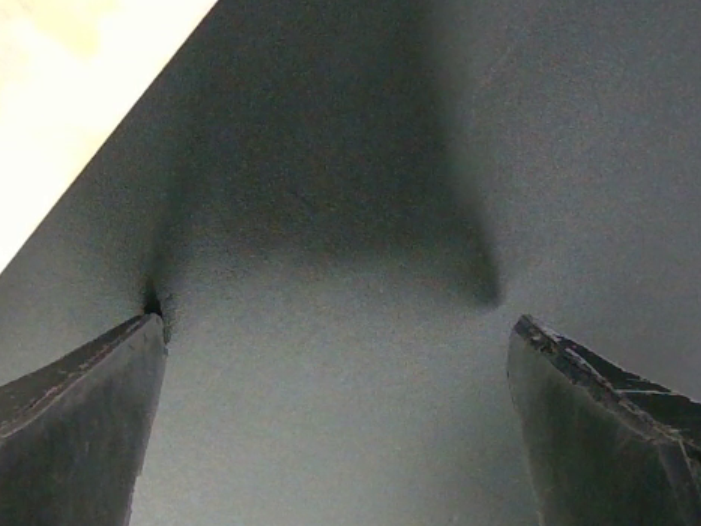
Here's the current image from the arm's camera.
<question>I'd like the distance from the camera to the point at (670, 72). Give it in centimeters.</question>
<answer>It's roughly 13.3 centimeters from the lens.</answer>
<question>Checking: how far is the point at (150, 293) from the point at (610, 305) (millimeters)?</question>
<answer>roughly 109 millimeters</answer>
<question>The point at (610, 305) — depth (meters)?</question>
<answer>About 0.160 meters.</answer>
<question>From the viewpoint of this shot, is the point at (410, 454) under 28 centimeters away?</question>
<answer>Yes.</answer>
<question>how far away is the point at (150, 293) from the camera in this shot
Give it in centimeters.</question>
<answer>Looks like 14.3 centimeters.</answer>
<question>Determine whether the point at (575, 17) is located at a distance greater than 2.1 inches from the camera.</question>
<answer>Yes.</answer>
